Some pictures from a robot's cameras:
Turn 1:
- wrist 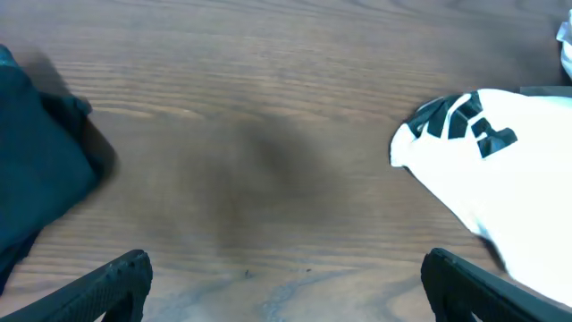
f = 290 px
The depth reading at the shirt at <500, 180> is 33.5 centimeters.
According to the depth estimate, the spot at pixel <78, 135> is 32.2 centimeters from the camera.
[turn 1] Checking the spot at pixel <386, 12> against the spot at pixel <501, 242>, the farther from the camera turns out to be the spot at pixel <386, 12>.
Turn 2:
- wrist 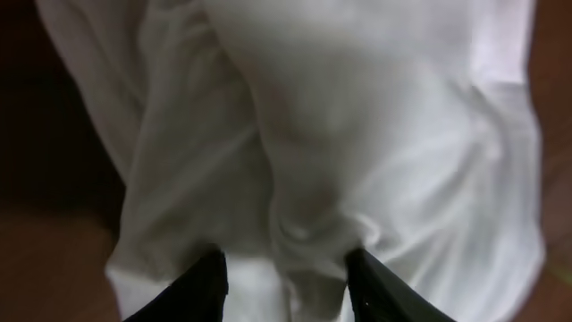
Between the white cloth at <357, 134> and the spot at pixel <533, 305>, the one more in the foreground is the white cloth at <357, 134>.
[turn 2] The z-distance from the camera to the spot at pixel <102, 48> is 9.8 centimeters.
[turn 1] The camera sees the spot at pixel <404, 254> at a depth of 31.3 centimeters.
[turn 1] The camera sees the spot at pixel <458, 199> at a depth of 33.8 centimeters.
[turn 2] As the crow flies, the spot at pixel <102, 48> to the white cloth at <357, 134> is 9.8 centimeters.
